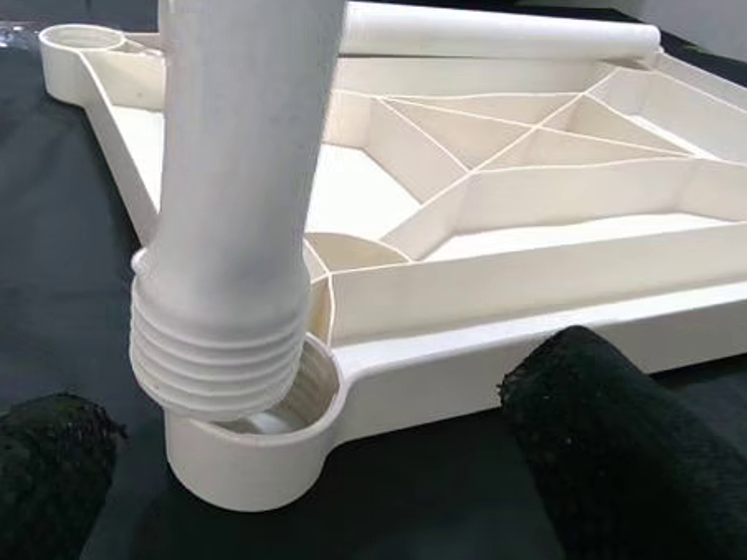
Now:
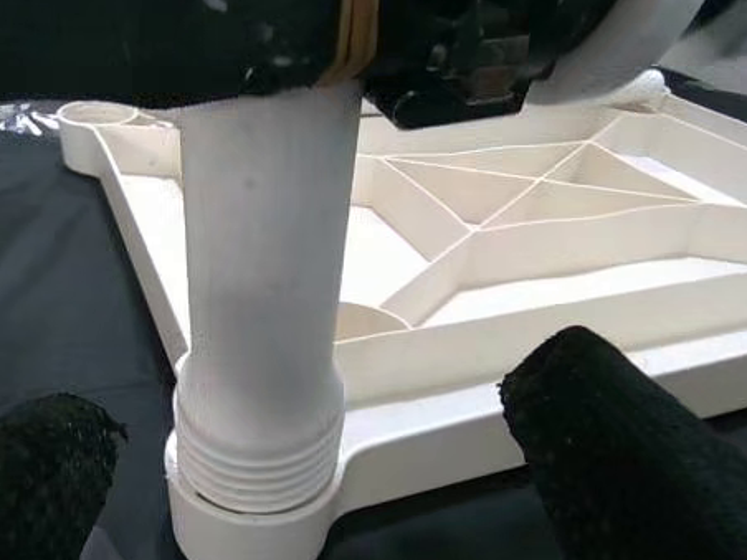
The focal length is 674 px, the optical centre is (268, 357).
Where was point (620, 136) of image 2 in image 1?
[615, 90]
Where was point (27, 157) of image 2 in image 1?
[12, 73]
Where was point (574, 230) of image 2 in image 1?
[565, 172]
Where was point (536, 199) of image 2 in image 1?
[532, 145]
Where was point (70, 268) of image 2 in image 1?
[56, 180]
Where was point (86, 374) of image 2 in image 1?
[69, 279]
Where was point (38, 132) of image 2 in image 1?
[25, 47]
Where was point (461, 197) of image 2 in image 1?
[456, 136]
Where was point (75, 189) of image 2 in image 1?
[64, 106]
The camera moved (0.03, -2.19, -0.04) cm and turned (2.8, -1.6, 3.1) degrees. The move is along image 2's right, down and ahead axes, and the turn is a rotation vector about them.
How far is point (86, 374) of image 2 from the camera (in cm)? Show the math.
Same point in image 1: (69, 279)
Lens distortion: small
Corrected for the turn = (69, 279) rotated by (-2.8, 1.6, -3.1) degrees = (87, 323)
Disparity in y = 323 - 374 = -51 px
Pixels from centre = 323 - 357 = -34 px
Depth = (focal length × move down - pixels from centre × move ahead) / disparity = (674 × (-2.19) - (-34) × (-0.04)) / (-51) = (-1476.06 - 1.36) / (-51) = -1477.42 / (-51) = 29.0 cm
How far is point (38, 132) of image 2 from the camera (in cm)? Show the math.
Same point in image 1: (25, 47)
Lens distortion: small
Corrected for the turn = (25, 47) rotated by (-2.8, 1.6, -3.1) degrees = (36, 101)
Disparity in y = 101 - 132 = -31 px
Pixels from centre = 101 - 357 = -256 px
Depth = (focal length × move down - pixels from centre × move ahead) / disparity = (674 × (-2.19) - (-256) × (-0.04)) / (-31) = (-1476.06 - 10.24) / (-31) = -1486.3 / (-31) = 47.9 cm
